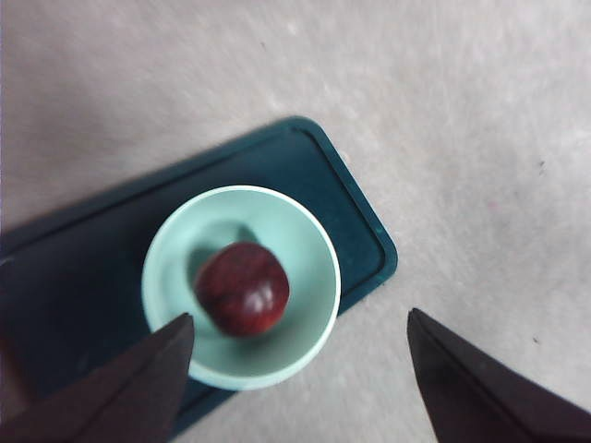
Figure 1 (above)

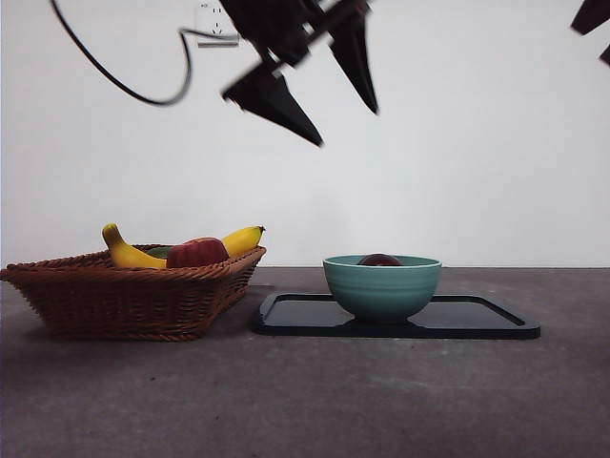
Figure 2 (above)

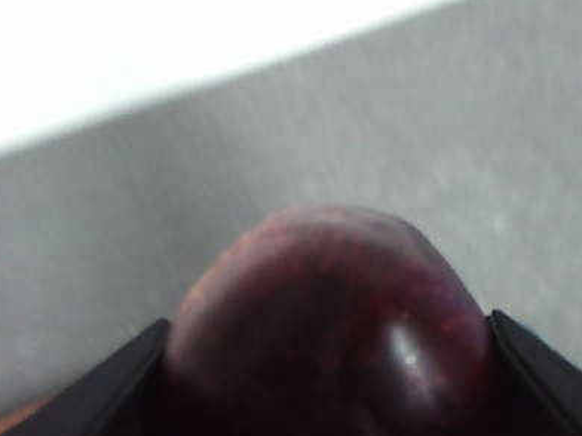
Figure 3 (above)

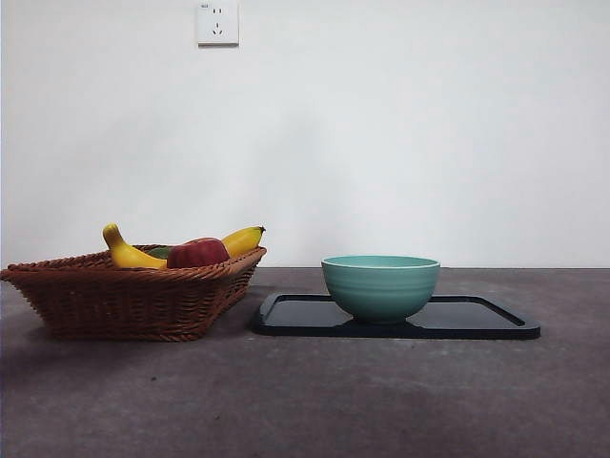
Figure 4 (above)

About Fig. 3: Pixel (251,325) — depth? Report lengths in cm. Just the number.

9.2

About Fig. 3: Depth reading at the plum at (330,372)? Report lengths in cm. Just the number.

8.6

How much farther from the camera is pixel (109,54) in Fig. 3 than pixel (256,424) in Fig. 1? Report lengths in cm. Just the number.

33.9

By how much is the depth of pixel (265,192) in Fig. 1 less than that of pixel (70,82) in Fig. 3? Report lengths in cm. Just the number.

35.4

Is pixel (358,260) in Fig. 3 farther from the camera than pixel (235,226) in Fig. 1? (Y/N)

N

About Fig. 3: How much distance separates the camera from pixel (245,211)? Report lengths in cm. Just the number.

63.0

